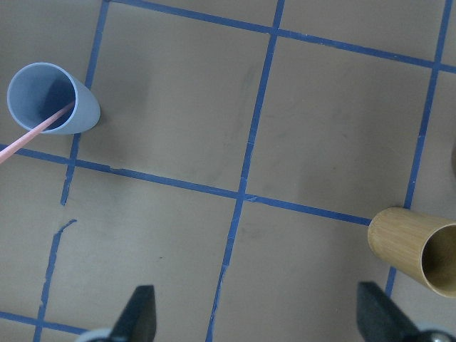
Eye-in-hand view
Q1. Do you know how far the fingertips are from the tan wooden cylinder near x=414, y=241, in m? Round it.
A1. around 0.28 m

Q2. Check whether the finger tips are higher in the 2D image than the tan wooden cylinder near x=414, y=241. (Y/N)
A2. N

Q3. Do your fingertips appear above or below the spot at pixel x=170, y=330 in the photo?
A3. above

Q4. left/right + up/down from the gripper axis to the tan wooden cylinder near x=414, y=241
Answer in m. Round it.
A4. 0.19 m right / 0.04 m down

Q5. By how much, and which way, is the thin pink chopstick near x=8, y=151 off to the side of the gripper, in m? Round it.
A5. 0.22 m left

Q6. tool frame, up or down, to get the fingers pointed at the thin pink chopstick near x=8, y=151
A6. up

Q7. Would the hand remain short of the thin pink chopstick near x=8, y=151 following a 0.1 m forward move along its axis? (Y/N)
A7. Y

